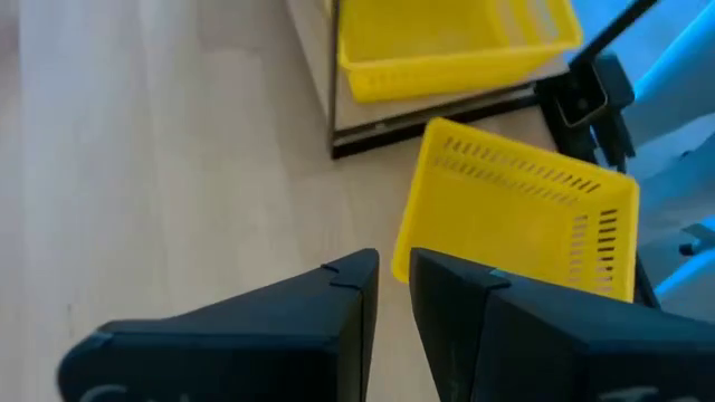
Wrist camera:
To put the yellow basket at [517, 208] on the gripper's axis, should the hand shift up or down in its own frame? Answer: Down.
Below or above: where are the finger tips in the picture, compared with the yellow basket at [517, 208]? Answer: Below.
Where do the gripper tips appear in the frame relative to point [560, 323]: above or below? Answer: Above.
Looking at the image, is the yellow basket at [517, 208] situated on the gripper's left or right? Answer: right
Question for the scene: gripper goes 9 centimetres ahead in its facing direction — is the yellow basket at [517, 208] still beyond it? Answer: Yes.
